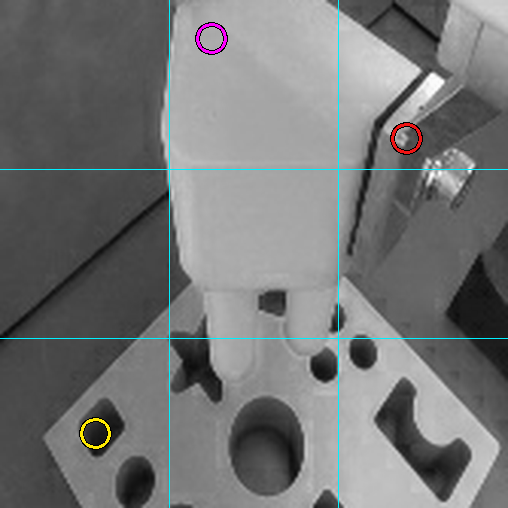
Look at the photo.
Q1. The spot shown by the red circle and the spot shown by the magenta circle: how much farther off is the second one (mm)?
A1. 22 millimetres

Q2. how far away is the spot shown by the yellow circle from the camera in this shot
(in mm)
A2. 361 millimetres

